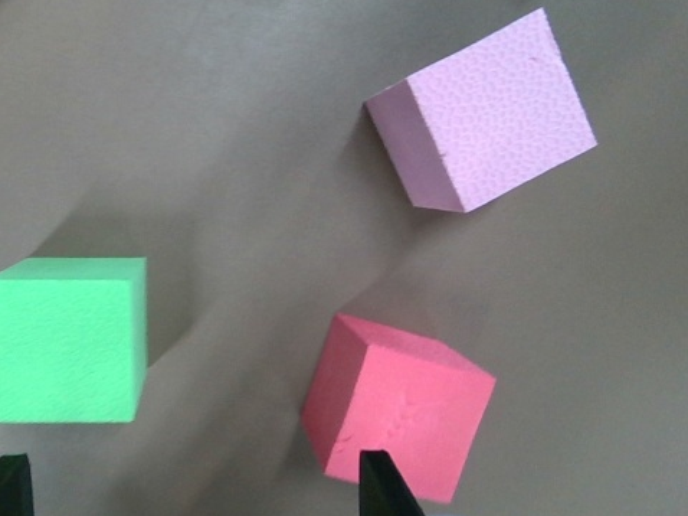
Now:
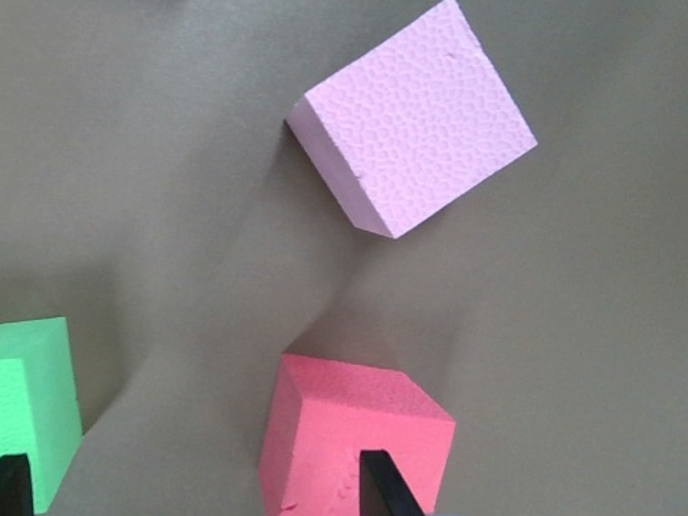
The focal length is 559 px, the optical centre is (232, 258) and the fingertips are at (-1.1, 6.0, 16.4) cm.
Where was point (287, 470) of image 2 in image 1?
[345, 407]
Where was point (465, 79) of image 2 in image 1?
[543, 82]
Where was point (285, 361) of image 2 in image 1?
[341, 318]
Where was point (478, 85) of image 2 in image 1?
[553, 88]
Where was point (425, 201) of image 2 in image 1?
[496, 182]
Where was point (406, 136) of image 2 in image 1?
[487, 125]
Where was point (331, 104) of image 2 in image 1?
[428, 89]
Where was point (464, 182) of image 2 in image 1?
[531, 170]
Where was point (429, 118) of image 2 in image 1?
[508, 112]
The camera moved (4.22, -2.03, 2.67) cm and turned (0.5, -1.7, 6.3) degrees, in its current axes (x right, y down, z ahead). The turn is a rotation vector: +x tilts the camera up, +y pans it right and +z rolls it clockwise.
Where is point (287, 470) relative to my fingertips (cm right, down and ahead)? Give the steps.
Same point in image 1: (345, 407)
Lens distortion: small
Corrected for the turn = (345, 407) rotated by (-0.5, 1.7, -6.3) degrees = (379, 399)
Shift in x = 379 - 287 = 92 px
Pixels from centre = 379 - 232 = 147 px
Depth = (focal length * move right - pixels from centre * move ahead) / shift = (559 * 4.22 - 147 * 2.67) / 92 = (2358.98 - 392.49) / 92 = 1966.49 / 92 = 21.4 cm
Right of the camera = (x - centre x) * depth / focal length = (287 - 232) * 21.4 / 559 = 2.1 cm
Down from the camera = (y - centre y) * depth / focal length = (470 - 258) * 21.4 / 559 = 8.1 cm
Offset = (right, down, depth) - fingertips = (2.1, 8.1, 21.4) - (-1.1, 6.0, 16.4) = (3.2, 2.1, 5.0) cm
Would closing now pinch that exact spot? no
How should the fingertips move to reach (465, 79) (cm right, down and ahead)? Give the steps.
Same point in image 1: (543, 82)
Lens distortion: small
Corrected for the turn = (543, 82) rotated by (-0.5, 1.7, -6.3) degrees = (543, 50)
Shift in x = 543 - 465 = 78 px
Pixels from centre = 543 - 232 = 311 px
Depth = (focal length * move right - pixels from centre * move ahead) / shift = (559 * 4.22 - 311 * 2.67) / 78 = (2358.98 - 830.37) / 78 = 1528.61 / 78 = 19.6 cm
Right of the camera = (x - centre x) * depth / focal length = (465 - 232) * 19.6 / 559 = 8.2 cm
Down from the camera = (y - centre y) * depth / focal length = (79 - 258) * 19.6 / 559 = -6.3 cm
Offset = (right, down, depth) - fingertips = (8.2, -6.3, 19.6) - (-1.1, 6.0, 16.4) = (9.3, -12.3, 3.2) cm
Would closing now pinch that exact spot? no
